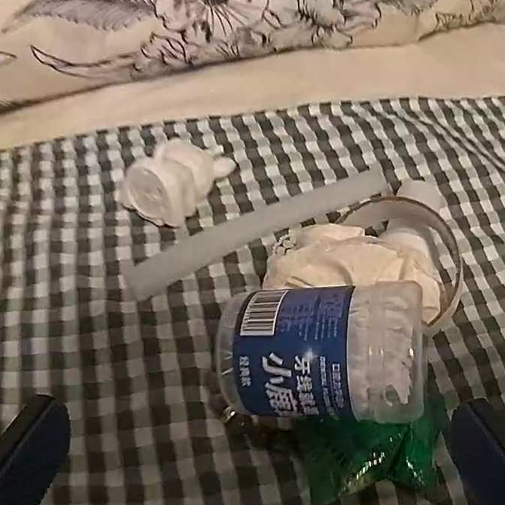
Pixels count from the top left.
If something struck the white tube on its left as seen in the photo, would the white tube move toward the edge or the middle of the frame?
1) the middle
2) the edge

1

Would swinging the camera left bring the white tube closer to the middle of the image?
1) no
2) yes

2

